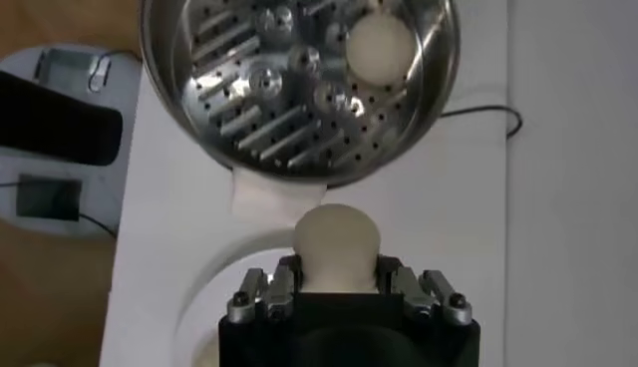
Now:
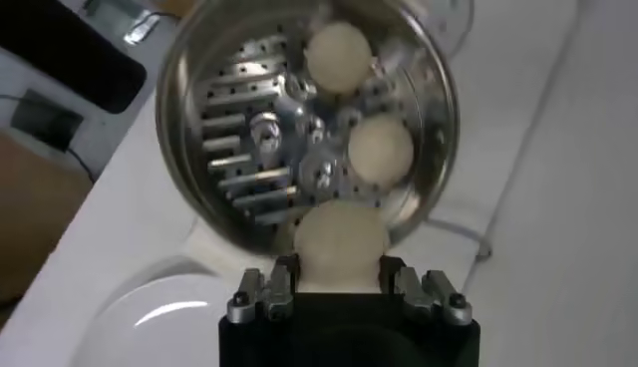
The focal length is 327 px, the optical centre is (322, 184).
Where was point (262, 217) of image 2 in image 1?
[294, 160]
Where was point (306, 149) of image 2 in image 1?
[309, 79]
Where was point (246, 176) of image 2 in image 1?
[263, 127]
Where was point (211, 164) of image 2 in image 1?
[224, 128]
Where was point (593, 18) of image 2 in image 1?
out of view
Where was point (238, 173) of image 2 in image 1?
[254, 127]
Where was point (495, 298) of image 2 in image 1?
[545, 161]
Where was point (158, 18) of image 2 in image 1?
[108, 59]
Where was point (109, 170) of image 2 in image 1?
[128, 194]
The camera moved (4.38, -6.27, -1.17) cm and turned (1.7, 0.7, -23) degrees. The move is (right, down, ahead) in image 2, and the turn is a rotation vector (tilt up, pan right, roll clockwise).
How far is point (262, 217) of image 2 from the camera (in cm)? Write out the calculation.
Match in image 1: (294, 160)
Lens distortion: small
Without the rotation = (294, 160) rotated by (-1.7, -0.7, 23) degrees = (300, 160)
Disparity in y = 160 − 217 = -57 px
Pixels from centre = 160 − 184 = -24 px
Depth = (focal length × move down − pixels from centre × move ahead) ÷ disparity = (327 × (-6.27) − (-24) × (-1.17)) ÷ (-57) = (-2050.29 − 28.08) ÷ (-57) = -2078.37 ÷ (-57) = 36.5 cm
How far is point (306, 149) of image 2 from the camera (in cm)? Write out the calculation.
Match in image 1: (309, 79)
Lens distortion: small
Without the rotation = (309, 79) rotated by (-1.7, -0.7, 23) degrees = (345, 92)
Disparity in y = 92 − 149 = -57 px
Pixels from centre = 92 − 184 = -92 px
Depth = (focal length × move down − pixels from centre × move ahead) ÷ disparity = (327 × (-6.27) − (-92) × (-1.17)) ÷ (-57) = (-2050.29 − 107.64) ÷ (-57) = -2157.93 ÷ (-57) = 37.9 cm
